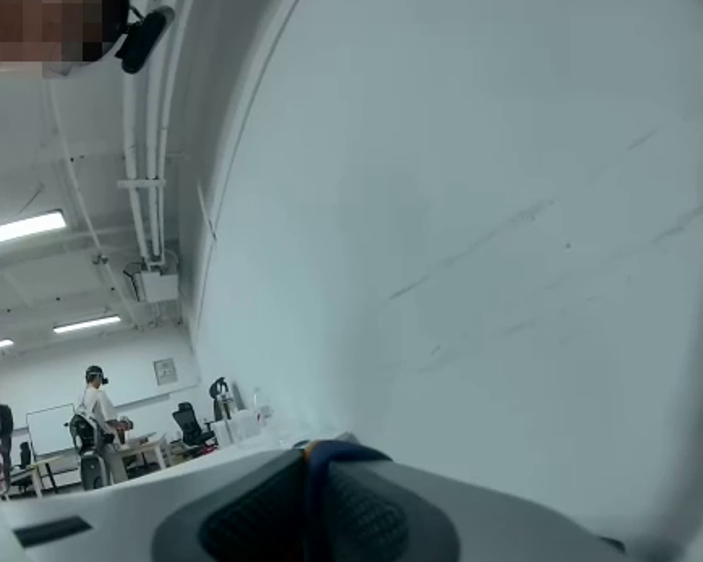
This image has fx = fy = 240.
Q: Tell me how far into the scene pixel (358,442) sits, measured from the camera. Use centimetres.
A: Its depth is about 62.8 centimetres.
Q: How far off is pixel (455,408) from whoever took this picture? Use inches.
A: 16.5 inches, roughly.
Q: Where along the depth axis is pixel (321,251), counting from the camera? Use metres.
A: It's 0.704 metres away.
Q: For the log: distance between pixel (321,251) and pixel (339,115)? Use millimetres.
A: That's roughly 370 millimetres.
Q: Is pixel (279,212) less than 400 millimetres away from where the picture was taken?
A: no
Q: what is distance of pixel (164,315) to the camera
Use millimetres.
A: Somewhere near 4267 millimetres.
